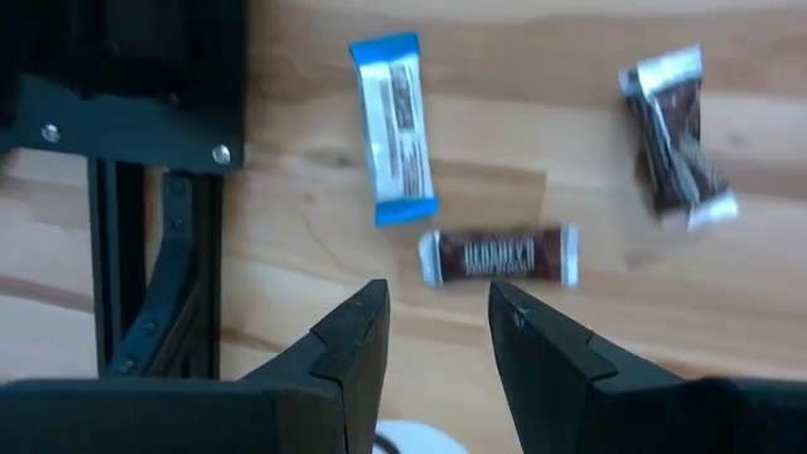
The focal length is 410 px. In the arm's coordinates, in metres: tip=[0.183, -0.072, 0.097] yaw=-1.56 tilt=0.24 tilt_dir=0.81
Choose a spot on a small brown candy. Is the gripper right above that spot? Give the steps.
Small brown candy: pixel (499, 256)
Spot straight below the gripper: (463, 229)
Gap right in the picture ~ 0.019 m
Gap up in the picture ~ -0.013 m
Picture right, in the arm's axes = (cos(yaw), sin(yaw)) = (cos(-1.56), sin(-1.56)) = (0.011, -1.000)
Picture up, in the arm's axes = (-sin(yaw), cos(yaw)) = (1.000, 0.011)
Move = gap right * picture right + gap up * picture up = 0.019 * (0.011, -1.000) + (-0.013) * (1.000, 0.011) = (-0.013, -0.019) m
Target = tip + move = (0.183, -0.072) + (-0.013, -0.019) = (0.170, -0.091) m
Length of the move = sqrt((-0.013)**2 + (-0.019)**2) = 0.023 m
Lined up (within 0.02 m)? 0.023 >= 0.02, so no
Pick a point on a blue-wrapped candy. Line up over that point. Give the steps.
Blue-wrapped candy: pixel (394, 130)
Spot straight below the gripper: (463, 229)
Gap right in the picture ~ -0.034 m
Gap up in the picture ~ 0.051 m
Picture right, in the arm's axes = (cos(yaw), sin(yaw)) = (cos(-1.56), sin(-1.56)) = (0.011, -1.000)
Picture up, in the arm's axes = (-sin(yaw), cos(yaw)) = (1.000, 0.011)
Move = gap right * picture right + gap up * picture up = -0.034 * (0.011, -1.000) + 0.051 * (1.000, 0.011) = (0.051, 0.035) m
Target = tip + move = (0.183, -0.072) + (0.051, 0.035) = (0.234, -0.037) m
Length of the move = sqrt(0.051**2 + 0.035**2) = 0.062 m
Lined up before the move (within 0.02 m)? 0.062 >= 0.02, so no
